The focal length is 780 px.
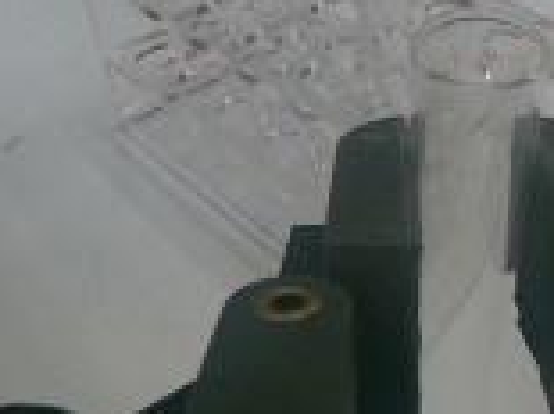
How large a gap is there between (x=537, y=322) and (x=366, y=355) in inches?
0.90

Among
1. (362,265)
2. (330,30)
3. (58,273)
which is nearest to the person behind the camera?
(362,265)

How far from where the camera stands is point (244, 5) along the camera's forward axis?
0.237 m

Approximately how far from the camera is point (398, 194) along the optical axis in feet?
0.280

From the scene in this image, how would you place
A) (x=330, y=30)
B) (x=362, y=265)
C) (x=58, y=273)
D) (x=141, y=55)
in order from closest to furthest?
(x=362, y=265) < (x=330, y=30) < (x=58, y=273) < (x=141, y=55)

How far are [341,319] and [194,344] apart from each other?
6.70 inches

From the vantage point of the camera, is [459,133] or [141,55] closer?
[459,133]

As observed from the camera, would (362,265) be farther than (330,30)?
No

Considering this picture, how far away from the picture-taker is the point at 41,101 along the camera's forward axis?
334 mm

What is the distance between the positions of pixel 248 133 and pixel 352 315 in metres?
0.189

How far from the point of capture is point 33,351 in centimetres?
24.2

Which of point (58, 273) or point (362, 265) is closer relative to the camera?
point (362, 265)

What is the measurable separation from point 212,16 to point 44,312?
0.104m

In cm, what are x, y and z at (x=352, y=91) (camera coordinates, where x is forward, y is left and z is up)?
(20.3, -2.0, 3.1)

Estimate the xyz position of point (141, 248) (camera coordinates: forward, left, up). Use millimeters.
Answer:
(268, 43, -13)

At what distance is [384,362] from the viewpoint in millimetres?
80

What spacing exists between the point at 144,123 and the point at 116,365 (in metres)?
0.112

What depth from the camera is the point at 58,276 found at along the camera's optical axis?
0.262 m

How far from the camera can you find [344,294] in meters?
0.074

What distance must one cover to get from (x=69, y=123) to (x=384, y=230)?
261 millimetres

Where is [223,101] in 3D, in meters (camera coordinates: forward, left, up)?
(0.265, 0.016, 0.035)

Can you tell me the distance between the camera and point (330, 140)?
0.637ft

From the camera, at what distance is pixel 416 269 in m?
0.077
